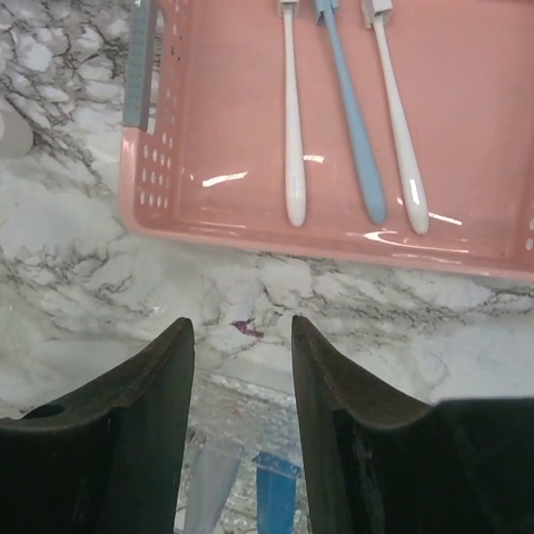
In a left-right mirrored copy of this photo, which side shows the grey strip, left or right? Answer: right
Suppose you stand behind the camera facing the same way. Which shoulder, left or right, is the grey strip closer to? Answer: left
